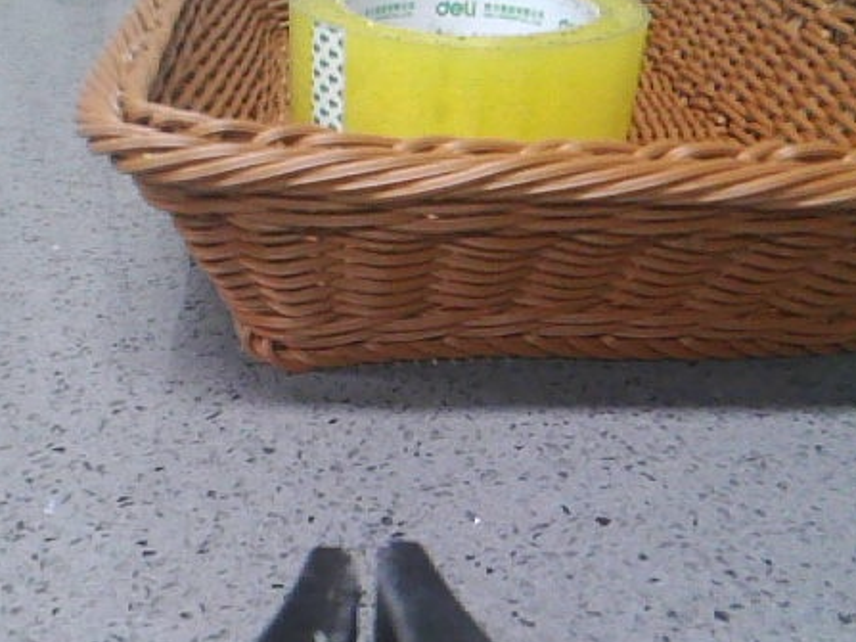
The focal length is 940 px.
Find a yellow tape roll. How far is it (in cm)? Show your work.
Location: (508, 54)
Opposite edges: (292, 48), (642, 58)
Size in pixels = sqrt((642 - 292)**2 + (58 - 48)**2) = 350 px
True size ~ 10.2 cm
Distance = focal length * true size / size in pixels = 940 * 10.2 / 350 = 27.4 cm
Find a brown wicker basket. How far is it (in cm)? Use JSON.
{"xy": [786, 202], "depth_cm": 18.3}
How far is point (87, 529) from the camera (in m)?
0.187
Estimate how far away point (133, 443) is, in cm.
20.9
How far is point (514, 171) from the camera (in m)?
0.179
